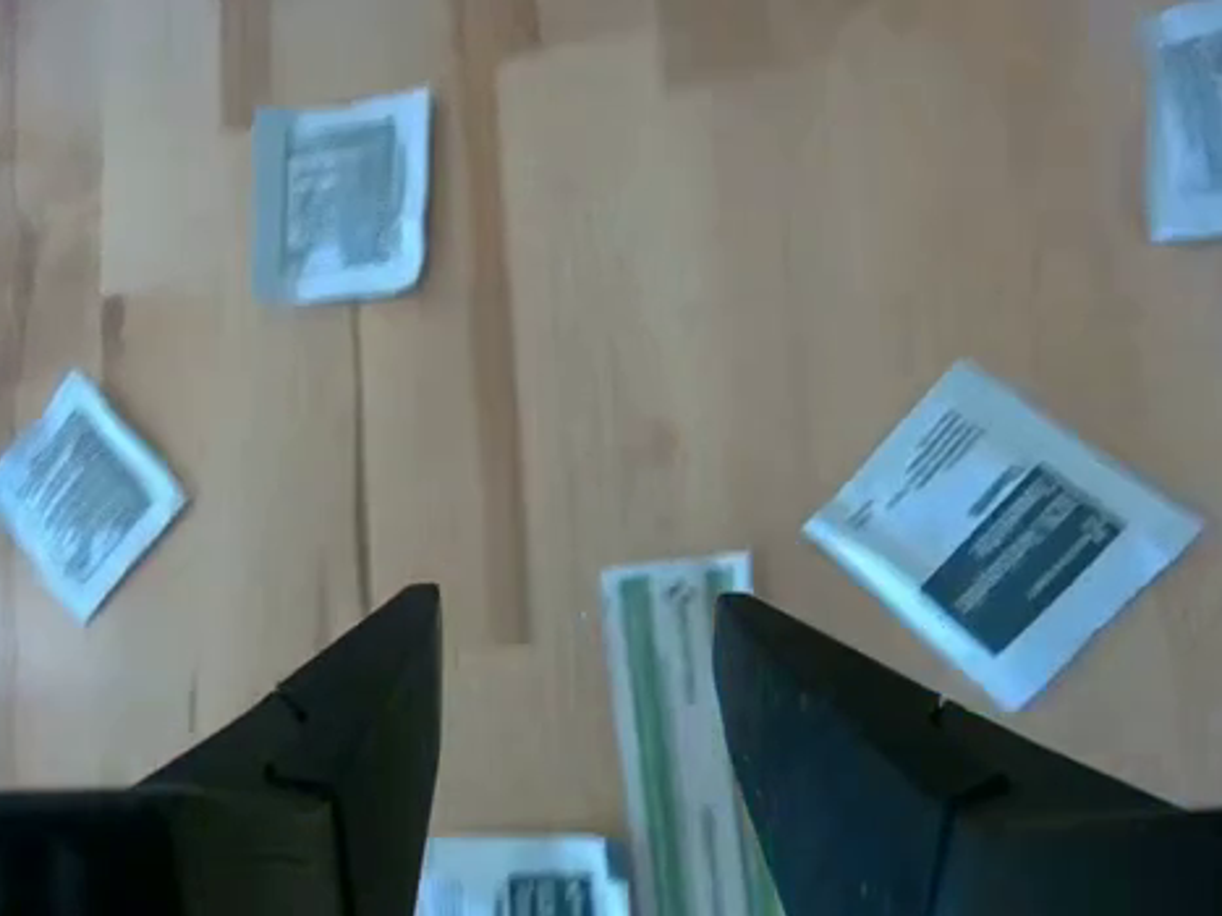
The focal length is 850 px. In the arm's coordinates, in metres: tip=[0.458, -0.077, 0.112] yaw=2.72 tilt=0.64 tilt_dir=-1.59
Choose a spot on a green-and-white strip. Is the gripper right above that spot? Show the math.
Green-and-white strip: at (668, 734)
Spot straight below the gripper: (667, 649)
Gap right in the image: about 0.000 m
Gap up in the image: about -0.019 m
Image right, in the arm's axes = (cos(yaw), sin(yaw)) = (cos(2.72), sin(2.72)) = (-0.912, 0.409)
Image up, in the arm's axes = (-sin(yaw), cos(yaw)) = (-0.409, -0.912)
Move = gap right * image right + gap up * image up = 0.000 * (-0.912, 0.409) + (-0.019) * (-0.409, -0.912) = (0.008, 0.017) m
Goal = tip + move = (0.458, -0.077) + (0.008, 0.017) = (0.466, -0.060) m
Length of the move = sqrt(0.008^2 + 0.017^2) = 0.019 m
Lined up (within 0.02 m)? 0.019 < 0.02, so yes
